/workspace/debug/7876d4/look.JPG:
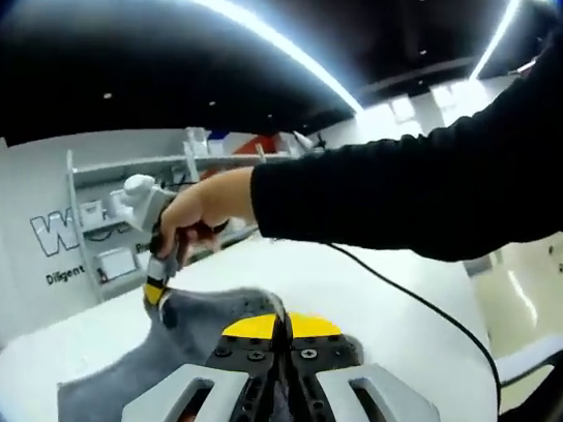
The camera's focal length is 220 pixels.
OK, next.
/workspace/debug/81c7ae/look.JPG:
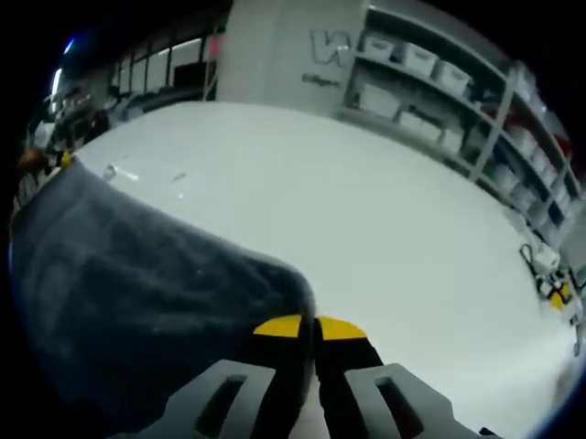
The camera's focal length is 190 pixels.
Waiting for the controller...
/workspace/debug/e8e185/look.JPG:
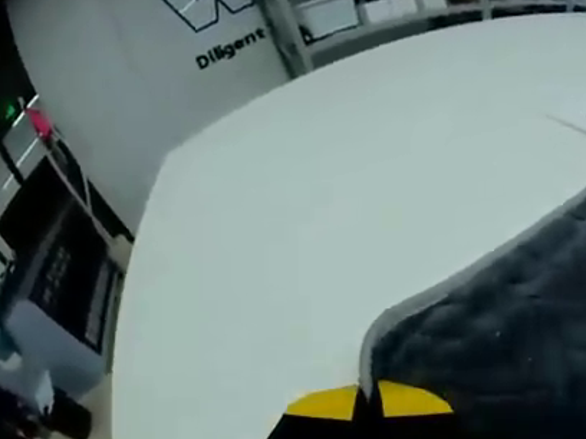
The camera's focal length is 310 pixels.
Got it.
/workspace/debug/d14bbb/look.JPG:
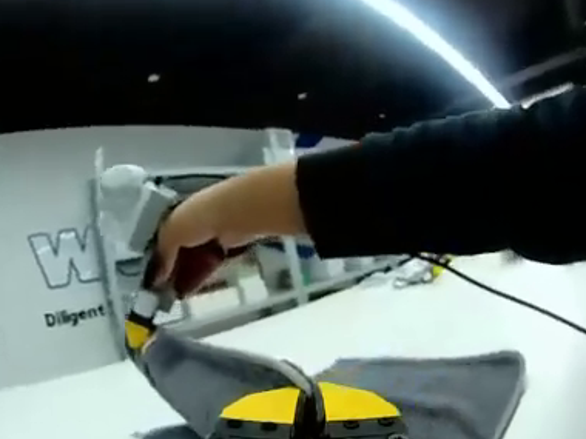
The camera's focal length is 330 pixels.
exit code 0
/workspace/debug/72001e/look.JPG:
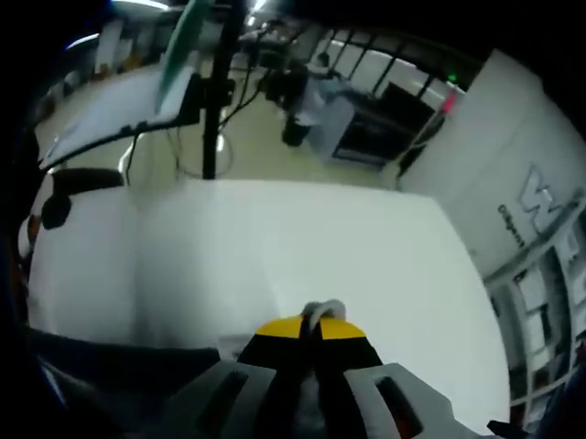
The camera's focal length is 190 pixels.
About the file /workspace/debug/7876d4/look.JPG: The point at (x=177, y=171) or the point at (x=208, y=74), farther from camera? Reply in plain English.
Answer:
The point at (x=177, y=171) is the farther one.
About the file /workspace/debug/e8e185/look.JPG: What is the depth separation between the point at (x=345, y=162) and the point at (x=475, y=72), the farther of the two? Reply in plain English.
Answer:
By about 0.06 metres.
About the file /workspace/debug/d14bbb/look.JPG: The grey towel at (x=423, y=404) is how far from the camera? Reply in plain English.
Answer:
Close to 0.29 metres.
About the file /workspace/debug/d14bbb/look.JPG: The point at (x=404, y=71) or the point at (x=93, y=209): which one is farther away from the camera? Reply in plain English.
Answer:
The point at (x=404, y=71) is farther.
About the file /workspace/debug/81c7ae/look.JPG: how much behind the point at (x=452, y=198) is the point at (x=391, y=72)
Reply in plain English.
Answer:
Something like 1.10 metres.
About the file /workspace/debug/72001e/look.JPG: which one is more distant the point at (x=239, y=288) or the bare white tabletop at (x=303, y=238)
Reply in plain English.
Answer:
The bare white tabletop at (x=303, y=238).
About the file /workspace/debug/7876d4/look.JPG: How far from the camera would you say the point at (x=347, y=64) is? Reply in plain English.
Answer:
Approximately 3.15 metres.
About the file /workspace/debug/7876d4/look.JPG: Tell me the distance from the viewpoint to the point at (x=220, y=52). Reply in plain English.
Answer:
I'd estimate 2.12 metres.
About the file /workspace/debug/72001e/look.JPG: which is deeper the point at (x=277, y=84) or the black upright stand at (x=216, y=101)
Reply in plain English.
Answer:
The point at (x=277, y=84) sits farther back.
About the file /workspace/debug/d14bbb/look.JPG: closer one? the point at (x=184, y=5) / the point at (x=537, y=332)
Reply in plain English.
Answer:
That's the point at (x=537, y=332).
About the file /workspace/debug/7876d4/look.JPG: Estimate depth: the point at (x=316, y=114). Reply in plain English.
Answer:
Depth: 4.88 metres.
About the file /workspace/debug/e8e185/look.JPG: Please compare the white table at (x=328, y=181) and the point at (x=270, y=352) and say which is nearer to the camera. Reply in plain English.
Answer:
The point at (x=270, y=352) is closer to the camera.
